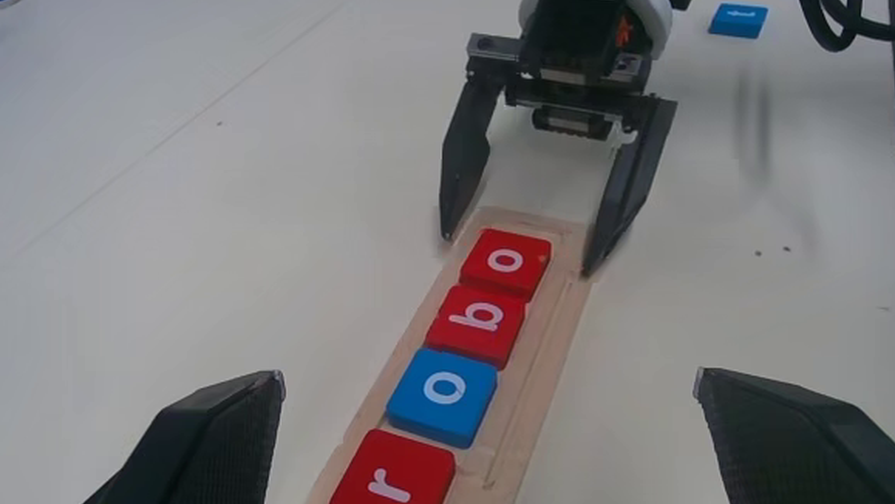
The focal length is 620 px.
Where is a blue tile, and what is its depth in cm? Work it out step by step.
Location: (738, 19)
Endpoints: (712, 18), (765, 23)
Size in pixels = sqrt((765 - 712)^2 + (23 - 18)^2) = 53 px
Actual size: about 3.2 cm
Depth = focal length * actual size / size in pixels = 620 * 3.2 / 53 = 37.4 cm
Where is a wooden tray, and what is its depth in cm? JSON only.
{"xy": [541, 356], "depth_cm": 22.2}
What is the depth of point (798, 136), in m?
0.31
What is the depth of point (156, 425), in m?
0.07
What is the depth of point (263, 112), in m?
0.37
